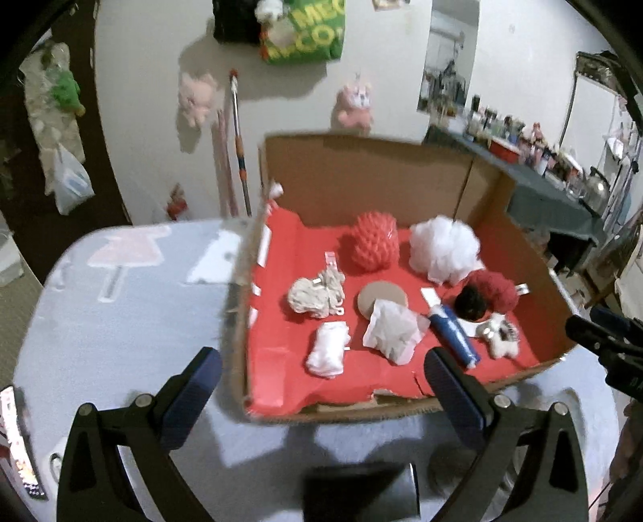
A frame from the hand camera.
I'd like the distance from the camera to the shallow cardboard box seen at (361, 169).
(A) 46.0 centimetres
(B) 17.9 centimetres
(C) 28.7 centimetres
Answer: (C)
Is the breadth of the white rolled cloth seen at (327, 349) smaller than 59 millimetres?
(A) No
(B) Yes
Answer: (B)
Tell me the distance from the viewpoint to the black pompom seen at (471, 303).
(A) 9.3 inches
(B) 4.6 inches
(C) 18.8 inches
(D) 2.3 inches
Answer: (A)
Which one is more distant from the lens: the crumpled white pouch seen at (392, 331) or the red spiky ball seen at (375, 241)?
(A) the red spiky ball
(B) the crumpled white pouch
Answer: (A)
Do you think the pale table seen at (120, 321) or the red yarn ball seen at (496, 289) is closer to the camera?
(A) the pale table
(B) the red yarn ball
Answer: (A)
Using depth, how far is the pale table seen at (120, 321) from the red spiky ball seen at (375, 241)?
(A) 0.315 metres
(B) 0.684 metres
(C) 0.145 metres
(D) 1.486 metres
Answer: (A)
